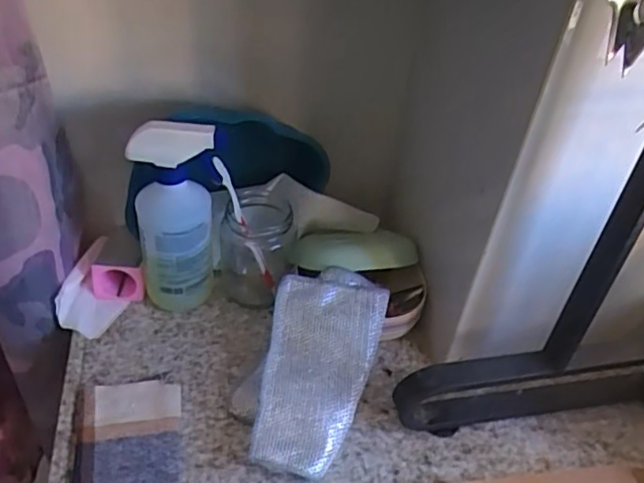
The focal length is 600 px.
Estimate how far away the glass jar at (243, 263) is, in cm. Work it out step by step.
Opposite edges: (256, 194), (256, 307)
Real size ≈ 12.2 cm
Size in pixels = 307 - 194 = 113 px
Depth = focal length × real size / size in pixels = 600 × 12.2 / 113 = 64.8 cm
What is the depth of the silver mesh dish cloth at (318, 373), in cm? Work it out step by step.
Opposite edges: (339, 268), (290, 473)
Real size ≈ 19.4 cm
Size in pixels = √((339 - 290)² + (473 - 268)²) = 211 px
Depth = focal length × real size / size in pixels = 600 × 19.4 / 211 = 55.2 cm
